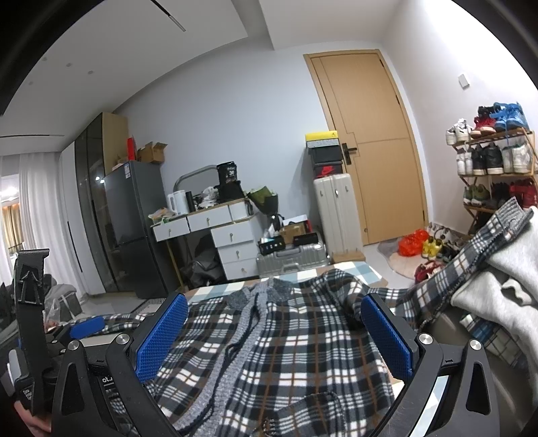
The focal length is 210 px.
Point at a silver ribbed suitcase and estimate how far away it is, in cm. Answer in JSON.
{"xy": [305, 257], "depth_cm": 127.4}
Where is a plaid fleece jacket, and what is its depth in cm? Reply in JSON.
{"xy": [312, 373], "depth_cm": 26.3}
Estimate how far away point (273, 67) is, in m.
1.590
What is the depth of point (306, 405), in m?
0.198
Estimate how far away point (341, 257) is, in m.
1.354
